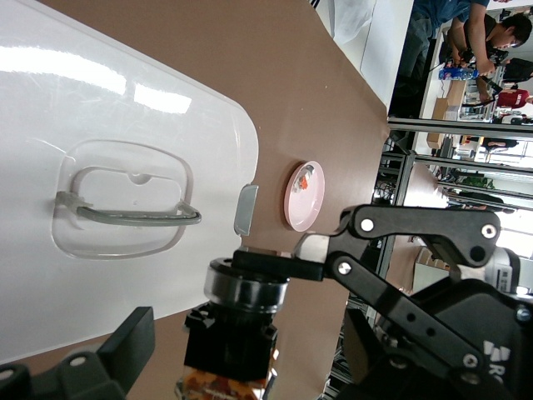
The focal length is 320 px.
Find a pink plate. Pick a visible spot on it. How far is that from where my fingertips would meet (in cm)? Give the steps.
Where the fingertips would meet: at (248, 325), depth ≈ 16.4 cm
Pink plate: at (302, 203), depth ≈ 81.4 cm
Ahead = object depth − fingertip depth = 81.4 − 16.4 = 65.0 cm
Right of the fingertips ≈ 9.5 cm
Down from the fingertips ≈ -6.2 cm
Straight-line distance = √(ahead² + right² + down²) = √(65.0² + 9.5² + (-6.2)²) = 66.0 cm
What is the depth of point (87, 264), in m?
0.251
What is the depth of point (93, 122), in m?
0.232
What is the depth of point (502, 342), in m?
0.154
